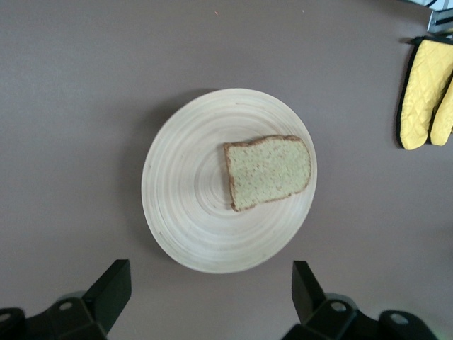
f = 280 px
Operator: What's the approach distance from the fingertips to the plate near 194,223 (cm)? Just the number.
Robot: 28.3
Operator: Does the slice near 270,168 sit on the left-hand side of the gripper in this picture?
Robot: no
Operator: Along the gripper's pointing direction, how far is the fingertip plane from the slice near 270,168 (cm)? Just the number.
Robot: 30.0
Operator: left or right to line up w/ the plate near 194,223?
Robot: left
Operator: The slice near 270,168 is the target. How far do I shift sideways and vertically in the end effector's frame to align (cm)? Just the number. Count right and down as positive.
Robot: (7.9, -4.4)
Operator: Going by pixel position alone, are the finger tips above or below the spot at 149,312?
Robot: above
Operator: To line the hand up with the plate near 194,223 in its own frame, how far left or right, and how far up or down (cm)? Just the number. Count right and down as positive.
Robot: (-4.7, 4.5)
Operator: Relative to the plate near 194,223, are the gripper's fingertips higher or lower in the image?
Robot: lower
